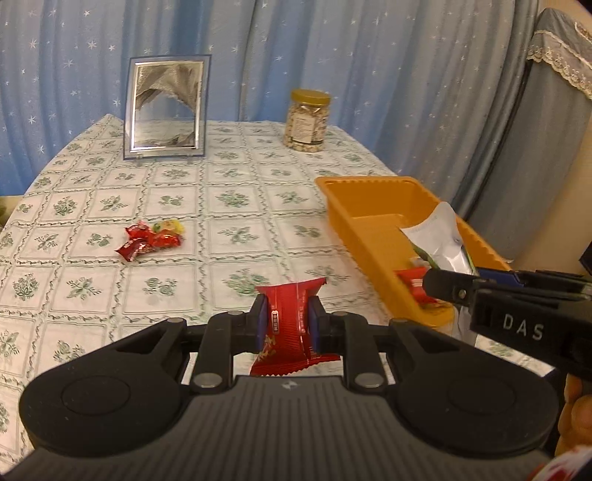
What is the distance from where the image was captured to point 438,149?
116.6cm

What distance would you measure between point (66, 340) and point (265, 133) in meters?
0.663

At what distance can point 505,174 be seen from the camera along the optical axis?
3.193 feet

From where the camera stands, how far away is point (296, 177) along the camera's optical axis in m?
0.527

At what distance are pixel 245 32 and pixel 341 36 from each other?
0.296 meters

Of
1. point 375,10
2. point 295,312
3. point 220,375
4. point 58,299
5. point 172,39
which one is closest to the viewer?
point 220,375

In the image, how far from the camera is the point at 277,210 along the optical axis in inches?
17.22

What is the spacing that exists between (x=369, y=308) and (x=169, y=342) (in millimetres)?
273

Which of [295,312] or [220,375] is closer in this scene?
[220,375]

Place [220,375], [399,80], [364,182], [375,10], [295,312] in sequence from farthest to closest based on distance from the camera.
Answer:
[399,80], [375,10], [364,182], [295,312], [220,375]

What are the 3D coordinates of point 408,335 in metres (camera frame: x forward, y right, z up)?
(0.081, 0.040, -0.034)

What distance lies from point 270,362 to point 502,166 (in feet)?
4.556

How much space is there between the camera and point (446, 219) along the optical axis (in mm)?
175

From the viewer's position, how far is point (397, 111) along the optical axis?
3.072 feet

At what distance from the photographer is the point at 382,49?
797 mm

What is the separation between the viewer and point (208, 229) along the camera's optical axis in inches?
14.83

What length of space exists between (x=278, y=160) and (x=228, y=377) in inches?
21.71

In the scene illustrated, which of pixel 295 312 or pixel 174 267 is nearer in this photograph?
pixel 295 312

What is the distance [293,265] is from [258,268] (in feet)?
0.147

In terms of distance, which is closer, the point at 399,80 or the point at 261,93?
the point at 261,93

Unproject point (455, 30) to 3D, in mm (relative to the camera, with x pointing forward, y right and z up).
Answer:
(730, 669, 820)

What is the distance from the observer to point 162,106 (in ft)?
1.534

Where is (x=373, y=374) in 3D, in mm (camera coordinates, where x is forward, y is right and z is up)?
(62, 22, -36)
